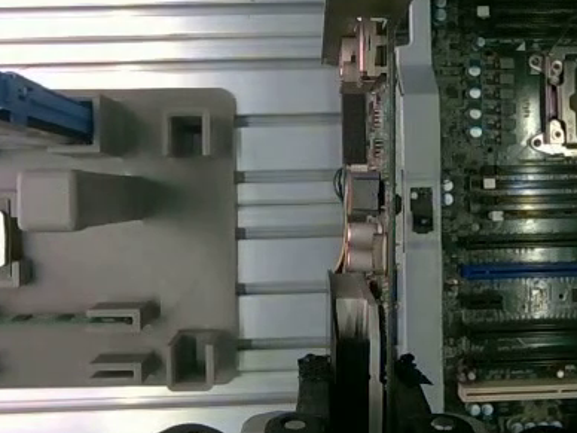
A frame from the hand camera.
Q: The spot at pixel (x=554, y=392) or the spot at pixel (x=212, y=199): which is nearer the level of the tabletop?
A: The spot at pixel (x=212, y=199).
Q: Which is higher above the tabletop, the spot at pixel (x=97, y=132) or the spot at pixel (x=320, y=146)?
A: The spot at pixel (x=97, y=132).
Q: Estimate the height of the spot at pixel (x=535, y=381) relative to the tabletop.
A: 0.7 in.
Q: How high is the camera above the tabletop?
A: 16.4 in.
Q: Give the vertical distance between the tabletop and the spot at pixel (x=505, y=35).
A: 0.6 in.
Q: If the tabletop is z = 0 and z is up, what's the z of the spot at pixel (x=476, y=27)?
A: 0.8 in.
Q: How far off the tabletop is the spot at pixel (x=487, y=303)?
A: 0.7 in.
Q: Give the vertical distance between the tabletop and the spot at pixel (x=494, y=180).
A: 1.2 in.
